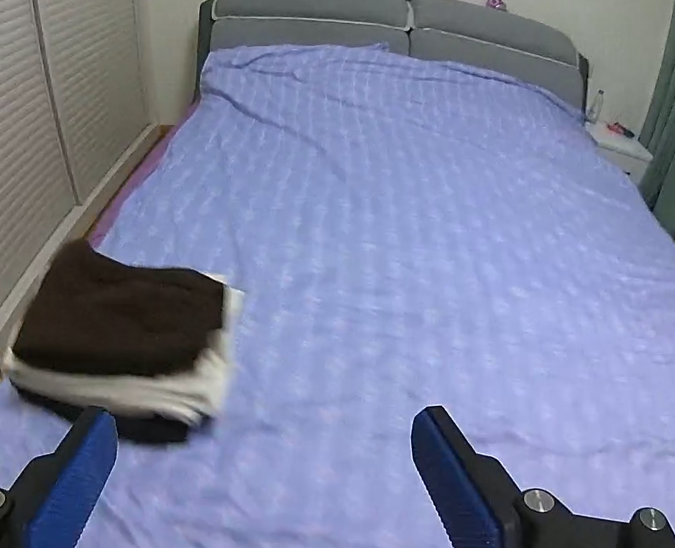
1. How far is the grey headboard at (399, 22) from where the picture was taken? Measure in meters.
1.73 m.
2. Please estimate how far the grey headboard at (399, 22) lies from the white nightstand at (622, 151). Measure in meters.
1.34 m.
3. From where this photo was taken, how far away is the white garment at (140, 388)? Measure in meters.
0.51 m.
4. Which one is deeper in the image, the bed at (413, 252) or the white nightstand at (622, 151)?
The white nightstand.
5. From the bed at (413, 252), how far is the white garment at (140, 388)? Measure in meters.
0.58 m.
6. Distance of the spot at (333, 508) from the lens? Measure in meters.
0.50 m.
